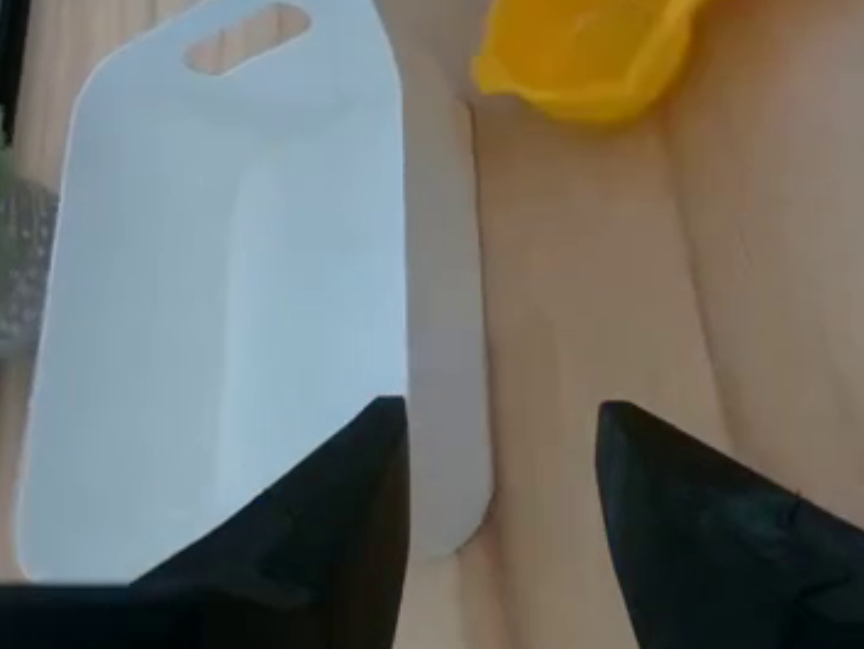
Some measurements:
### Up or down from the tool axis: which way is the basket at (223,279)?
down

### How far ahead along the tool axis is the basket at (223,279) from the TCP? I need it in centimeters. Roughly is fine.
22

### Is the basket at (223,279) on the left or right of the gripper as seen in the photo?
left

